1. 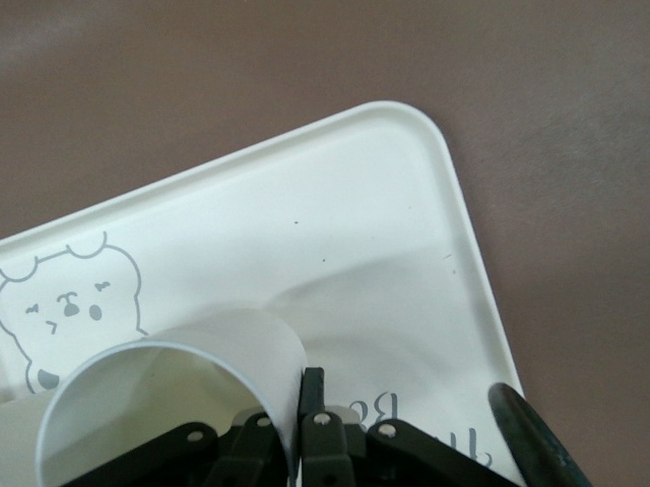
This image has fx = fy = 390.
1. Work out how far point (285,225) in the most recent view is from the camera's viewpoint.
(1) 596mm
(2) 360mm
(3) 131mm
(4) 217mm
(4)
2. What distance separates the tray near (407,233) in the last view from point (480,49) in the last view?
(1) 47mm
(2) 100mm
(2)
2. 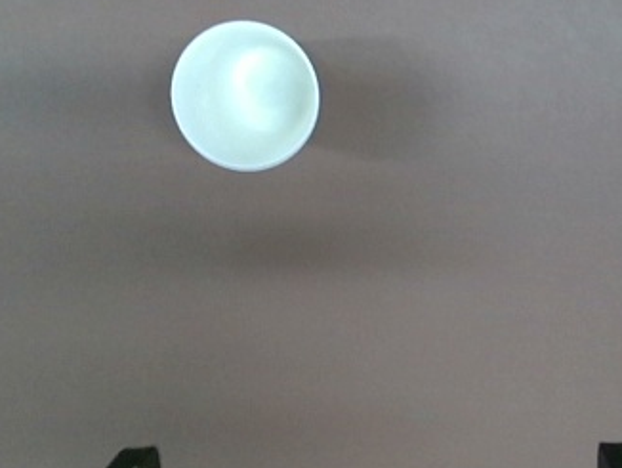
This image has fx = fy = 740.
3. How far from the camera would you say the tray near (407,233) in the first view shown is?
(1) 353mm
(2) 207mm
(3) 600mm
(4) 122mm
(2)
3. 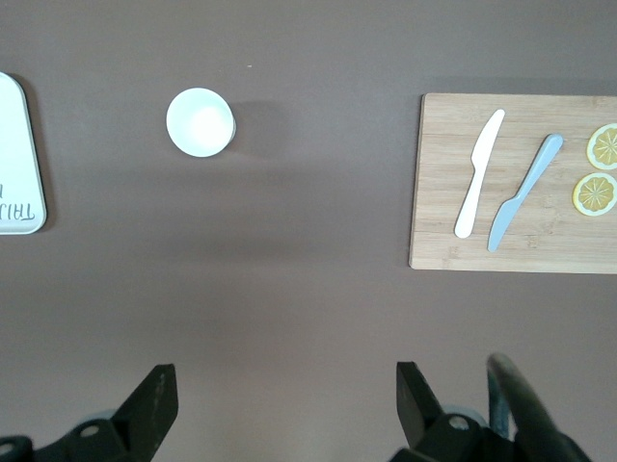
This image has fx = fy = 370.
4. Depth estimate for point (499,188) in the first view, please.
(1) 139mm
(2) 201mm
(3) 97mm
(2)
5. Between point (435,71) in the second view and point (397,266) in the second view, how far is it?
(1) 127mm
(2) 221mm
(1)
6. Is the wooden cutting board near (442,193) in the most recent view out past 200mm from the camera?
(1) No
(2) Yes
(2)
